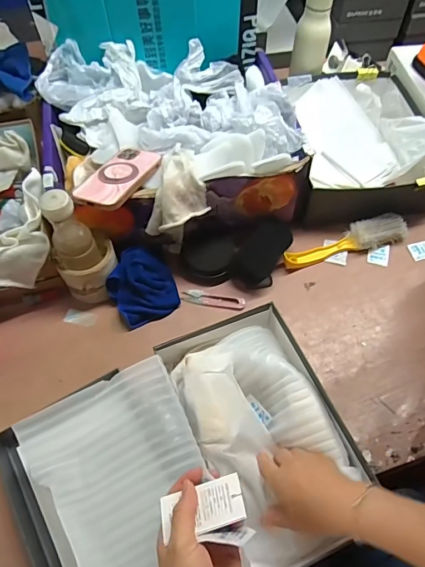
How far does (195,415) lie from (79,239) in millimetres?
306

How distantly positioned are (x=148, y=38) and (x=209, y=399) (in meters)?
0.601

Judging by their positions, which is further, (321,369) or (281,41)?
(281,41)

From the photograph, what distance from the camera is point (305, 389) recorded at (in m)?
0.513

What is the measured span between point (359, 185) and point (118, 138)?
437 millimetres

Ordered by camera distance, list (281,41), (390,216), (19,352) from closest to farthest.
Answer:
(19,352) → (390,216) → (281,41)

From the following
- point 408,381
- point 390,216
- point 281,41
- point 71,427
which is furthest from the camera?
point 281,41

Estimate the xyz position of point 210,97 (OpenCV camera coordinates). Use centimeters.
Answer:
(-0.2, -29.8, 69.2)

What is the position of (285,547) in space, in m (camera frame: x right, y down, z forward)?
(0.084, 0.305, 0.461)

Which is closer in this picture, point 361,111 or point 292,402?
point 292,402

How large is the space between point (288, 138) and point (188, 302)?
29.6 centimetres

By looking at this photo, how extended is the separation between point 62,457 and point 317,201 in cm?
55.9

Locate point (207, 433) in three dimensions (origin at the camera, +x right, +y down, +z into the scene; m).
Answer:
(-0.006, 0.177, 0.483)

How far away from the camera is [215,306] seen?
2.192ft

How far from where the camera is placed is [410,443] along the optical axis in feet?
1.786

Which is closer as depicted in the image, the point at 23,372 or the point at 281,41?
the point at 23,372

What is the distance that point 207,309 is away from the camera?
66.3cm

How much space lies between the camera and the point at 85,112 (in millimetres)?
696

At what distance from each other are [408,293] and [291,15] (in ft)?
2.194

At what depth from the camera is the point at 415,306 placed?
67.1 cm

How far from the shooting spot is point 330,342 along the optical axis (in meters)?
0.638

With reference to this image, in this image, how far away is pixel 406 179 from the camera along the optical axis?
2.593 feet

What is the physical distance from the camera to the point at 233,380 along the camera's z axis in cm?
53.0
